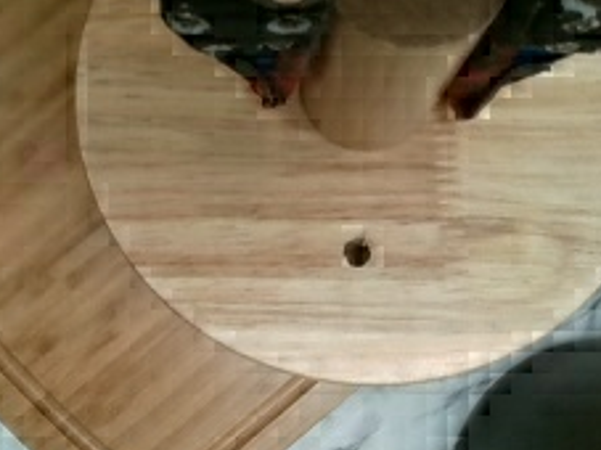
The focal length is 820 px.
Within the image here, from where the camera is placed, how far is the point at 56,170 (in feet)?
1.204

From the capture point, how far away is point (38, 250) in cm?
36.7

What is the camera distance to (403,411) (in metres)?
0.410

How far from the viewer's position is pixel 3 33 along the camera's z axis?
1.194ft

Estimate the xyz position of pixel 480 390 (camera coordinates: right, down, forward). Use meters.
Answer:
(0.089, 0.082, 0.416)

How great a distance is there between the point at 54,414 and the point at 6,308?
0.177 ft

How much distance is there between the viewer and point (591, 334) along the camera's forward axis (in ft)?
1.392

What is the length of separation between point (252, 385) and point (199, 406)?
27 millimetres

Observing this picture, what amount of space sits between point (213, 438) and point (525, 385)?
0.490 ft

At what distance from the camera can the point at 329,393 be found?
1.269ft

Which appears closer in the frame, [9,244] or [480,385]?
[9,244]

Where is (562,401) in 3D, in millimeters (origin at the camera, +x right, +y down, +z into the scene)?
(110, 75, 358)

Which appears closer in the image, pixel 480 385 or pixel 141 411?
pixel 141 411

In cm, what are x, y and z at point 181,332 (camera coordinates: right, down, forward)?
(-5.5, 5.0, 37.6)

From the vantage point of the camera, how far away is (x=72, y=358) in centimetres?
37.0

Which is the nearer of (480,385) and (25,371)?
(25,371)

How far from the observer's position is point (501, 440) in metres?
0.379

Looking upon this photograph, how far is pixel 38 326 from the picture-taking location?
0.367 metres

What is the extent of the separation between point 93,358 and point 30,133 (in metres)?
0.108

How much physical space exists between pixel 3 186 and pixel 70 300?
0.199 feet

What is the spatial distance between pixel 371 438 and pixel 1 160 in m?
0.223
